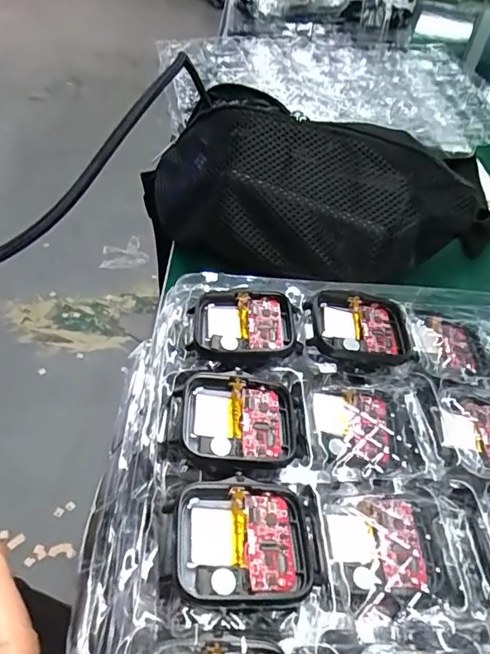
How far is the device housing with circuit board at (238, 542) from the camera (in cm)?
16.0
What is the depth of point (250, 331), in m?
0.219
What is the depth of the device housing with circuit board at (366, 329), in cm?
23.2
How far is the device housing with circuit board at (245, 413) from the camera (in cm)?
19.1
